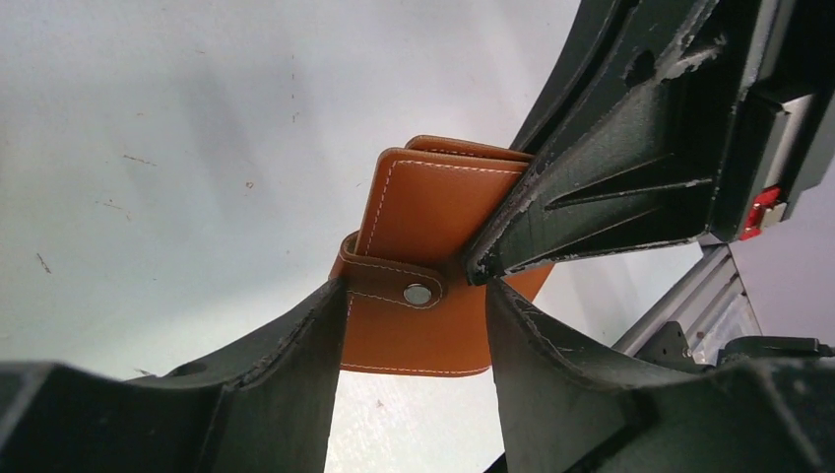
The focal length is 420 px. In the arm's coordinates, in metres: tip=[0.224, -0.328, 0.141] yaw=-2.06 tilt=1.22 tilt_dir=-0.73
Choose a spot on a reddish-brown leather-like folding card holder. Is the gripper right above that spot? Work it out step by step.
Reddish-brown leather-like folding card holder: at (444, 179)
Where the gripper would land: (415, 288)
Offset right in the picture ≈ -0.010 m (measured parallel to the ground, though from here the point appears right of the landing spot)
Offset up in the picture ≈ 0.027 m
Picture right, in the arm's axes = (cos(yaw), sin(yaw)) = (cos(-2.06), sin(-2.06)) = (-0.470, -0.883)
Picture up, in the arm's axes = (-sin(yaw), cos(yaw)) = (0.883, -0.470)
Move = offset right × picture right + offset up × picture up = -0.010 × (-0.470, -0.883) + 0.027 × (0.883, -0.470) = (0.029, -0.004) m
Goal = tip + move = (0.224, -0.328) + (0.029, -0.004) = (0.253, -0.332) m
Length of the move = √(0.029² + (-0.004)²) = 0.029 m
Lined up (within 0.02 m)? 0.029 ≥ 0.02, so no
